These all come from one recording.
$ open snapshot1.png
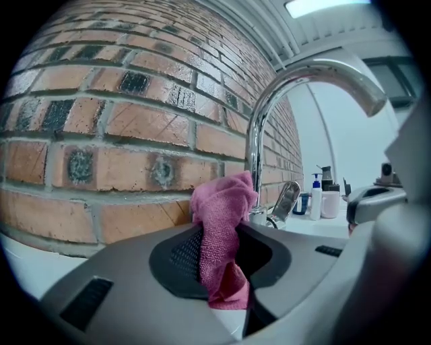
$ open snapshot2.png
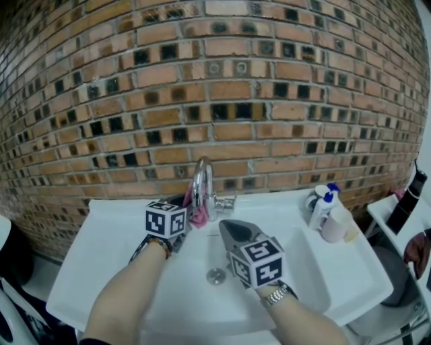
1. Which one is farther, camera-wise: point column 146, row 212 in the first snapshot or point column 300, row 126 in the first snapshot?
point column 300, row 126 in the first snapshot
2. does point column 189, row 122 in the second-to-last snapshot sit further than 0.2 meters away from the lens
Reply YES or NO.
NO
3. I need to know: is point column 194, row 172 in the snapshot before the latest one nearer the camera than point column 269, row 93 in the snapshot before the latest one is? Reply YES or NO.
NO
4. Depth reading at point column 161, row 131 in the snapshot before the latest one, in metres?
0.121
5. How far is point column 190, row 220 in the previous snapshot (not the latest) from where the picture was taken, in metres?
0.139
